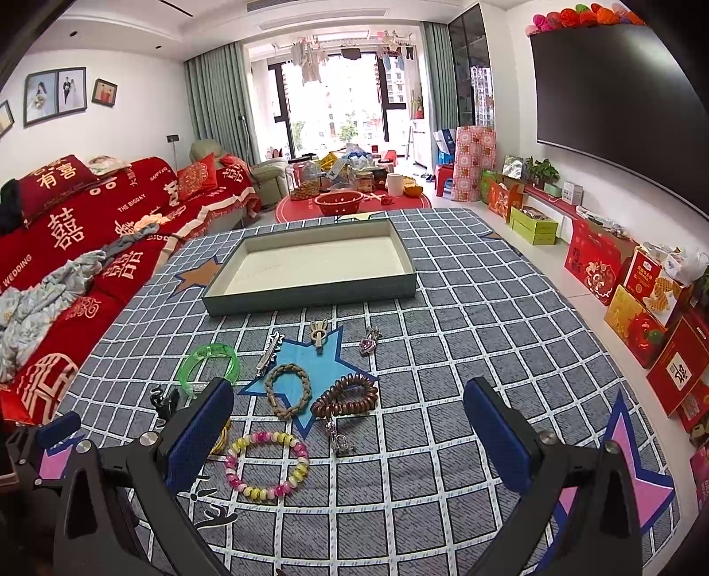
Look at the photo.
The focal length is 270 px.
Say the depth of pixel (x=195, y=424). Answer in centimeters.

~7.1 centimeters

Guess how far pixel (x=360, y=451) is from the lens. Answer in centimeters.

~19.5 centimeters

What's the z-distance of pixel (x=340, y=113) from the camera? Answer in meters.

~3.900 meters

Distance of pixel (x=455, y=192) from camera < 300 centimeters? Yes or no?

yes

